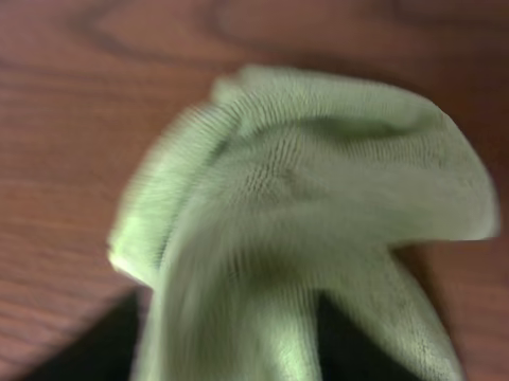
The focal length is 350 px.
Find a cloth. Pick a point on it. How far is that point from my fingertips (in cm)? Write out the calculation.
Where the fingertips would meet: at (225, 315), depth ~ 9.5 cm
Cloth: at (317, 170), depth ~ 18.3 cm
Ahead = object depth - fingertip depth = 18.3 - 9.5 = 8.8 cm
Right of the fingertips ~ 4.9 cm
Down from the fingertips ~ -4.4 cm
Distance = sqrt(ahead**2 + right**2 + down**2) = sqrt(8.8**2 + 4.9**2 + (-4.4)**2) = 11.0 cm
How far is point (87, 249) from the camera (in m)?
0.21
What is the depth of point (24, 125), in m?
0.23
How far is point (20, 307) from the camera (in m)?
0.21
